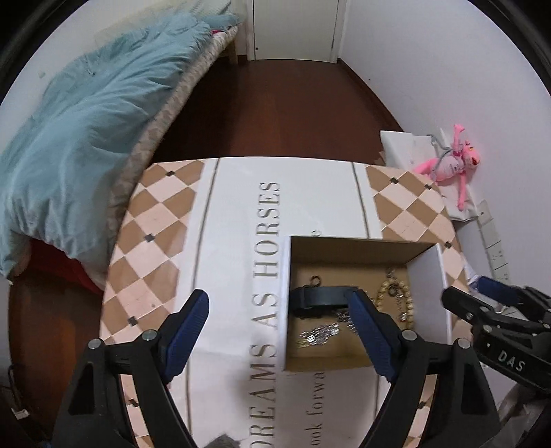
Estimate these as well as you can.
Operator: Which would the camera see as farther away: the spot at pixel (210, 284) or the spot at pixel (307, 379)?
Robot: the spot at pixel (210, 284)
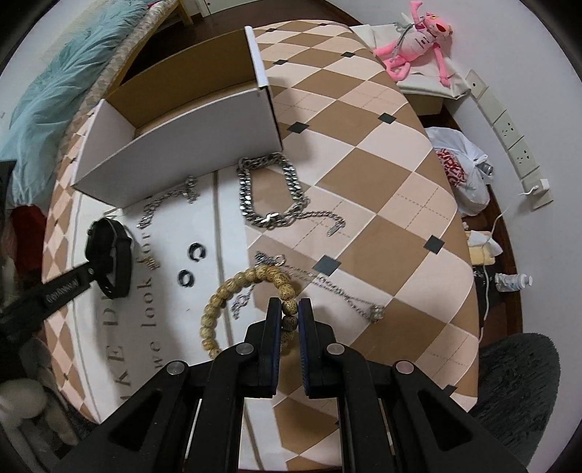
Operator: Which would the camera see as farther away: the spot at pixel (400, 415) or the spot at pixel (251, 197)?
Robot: the spot at pixel (251, 197)
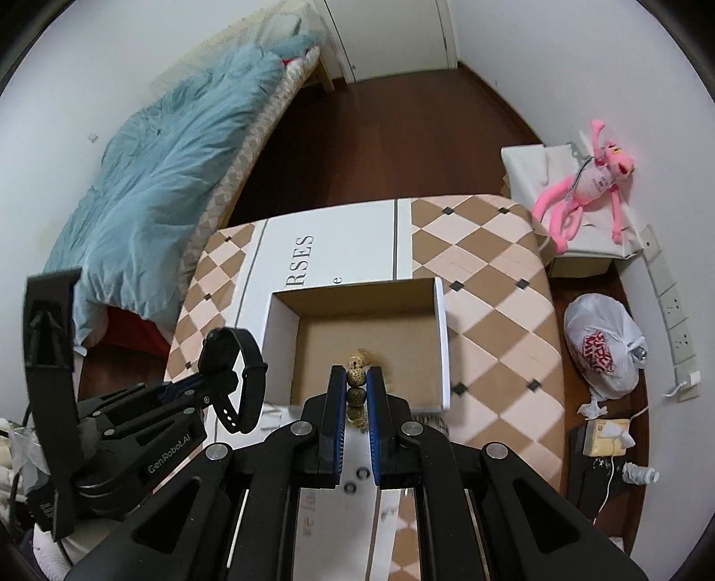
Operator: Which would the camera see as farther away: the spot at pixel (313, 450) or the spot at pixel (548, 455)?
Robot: the spot at pixel (548, 455)
